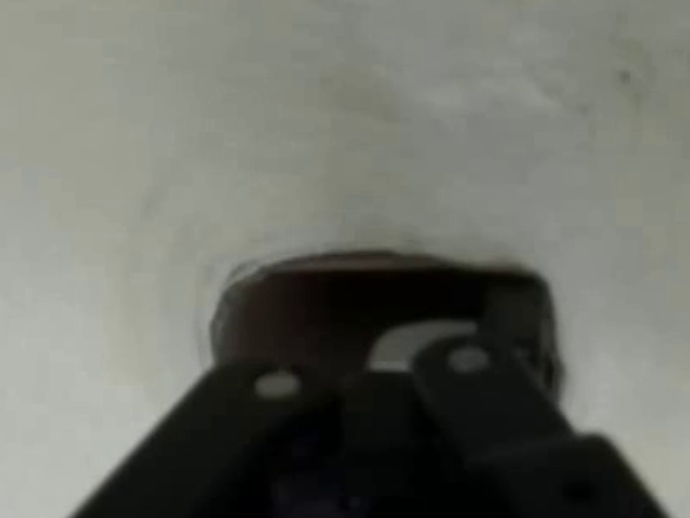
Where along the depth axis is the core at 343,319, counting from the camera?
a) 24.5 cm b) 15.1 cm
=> b
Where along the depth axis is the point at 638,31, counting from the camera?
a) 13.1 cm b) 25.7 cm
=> a
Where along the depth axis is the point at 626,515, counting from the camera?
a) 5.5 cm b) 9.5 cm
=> b
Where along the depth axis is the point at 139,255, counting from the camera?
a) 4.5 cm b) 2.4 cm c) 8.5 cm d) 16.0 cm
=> d
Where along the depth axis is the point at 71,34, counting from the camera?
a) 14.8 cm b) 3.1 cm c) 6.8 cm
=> a
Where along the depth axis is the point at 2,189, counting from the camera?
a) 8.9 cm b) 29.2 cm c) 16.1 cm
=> c
